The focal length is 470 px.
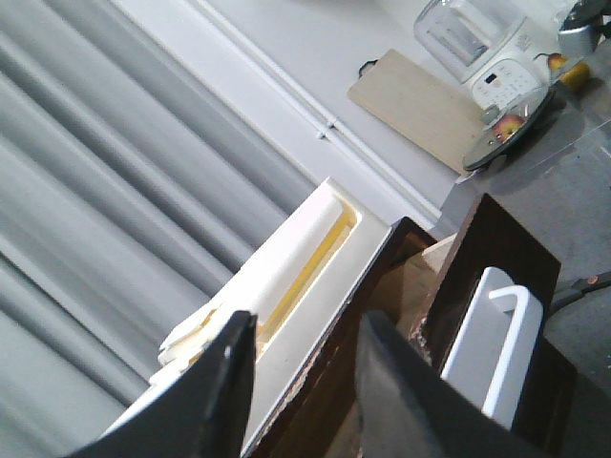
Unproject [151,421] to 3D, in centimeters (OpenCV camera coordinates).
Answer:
(-2.2, 3.0, 6.7)

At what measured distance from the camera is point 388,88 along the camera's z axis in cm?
131.9

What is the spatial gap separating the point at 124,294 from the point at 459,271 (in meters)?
0.65

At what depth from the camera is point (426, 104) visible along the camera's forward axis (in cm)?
133.0

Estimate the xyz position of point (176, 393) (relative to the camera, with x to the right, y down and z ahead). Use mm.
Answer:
(-20, 29, 75)

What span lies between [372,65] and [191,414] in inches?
54.06

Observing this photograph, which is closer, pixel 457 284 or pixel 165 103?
pixel 457 284

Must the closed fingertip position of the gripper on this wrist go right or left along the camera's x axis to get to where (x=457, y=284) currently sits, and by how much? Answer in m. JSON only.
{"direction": "right", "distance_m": 0.094}

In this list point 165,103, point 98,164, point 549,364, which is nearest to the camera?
point 549,364

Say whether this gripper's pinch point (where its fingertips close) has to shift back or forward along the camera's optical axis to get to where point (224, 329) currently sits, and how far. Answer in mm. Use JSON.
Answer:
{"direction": "back", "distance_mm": 18}

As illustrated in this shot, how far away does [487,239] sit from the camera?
1.053 feet

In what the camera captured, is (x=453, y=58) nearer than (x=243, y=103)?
No

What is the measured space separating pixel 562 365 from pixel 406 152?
883 millimetres

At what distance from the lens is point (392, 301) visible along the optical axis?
0.43 m

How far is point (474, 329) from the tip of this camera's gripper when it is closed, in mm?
187

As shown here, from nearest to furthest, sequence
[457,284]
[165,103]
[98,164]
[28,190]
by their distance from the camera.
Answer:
1. [457,284]
2. [28,190]
3. [98,164]
4. [165,103]

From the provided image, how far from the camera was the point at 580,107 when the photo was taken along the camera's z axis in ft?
2.88

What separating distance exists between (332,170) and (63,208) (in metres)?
0.58

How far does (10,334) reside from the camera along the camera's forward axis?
0.69 m

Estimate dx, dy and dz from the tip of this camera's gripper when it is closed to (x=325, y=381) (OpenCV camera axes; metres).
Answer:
(0.013, 0.083, 0.204)

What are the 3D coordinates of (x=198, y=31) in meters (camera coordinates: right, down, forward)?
(-0.250, -0.412, 1.096)

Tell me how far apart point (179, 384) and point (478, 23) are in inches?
51.18

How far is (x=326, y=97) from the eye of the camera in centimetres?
120.8

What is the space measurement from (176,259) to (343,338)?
588 mm

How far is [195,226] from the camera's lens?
91.2 centimetres

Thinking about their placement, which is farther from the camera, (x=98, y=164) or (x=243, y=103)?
(x=243, y=103)

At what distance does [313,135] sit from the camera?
1134 mm
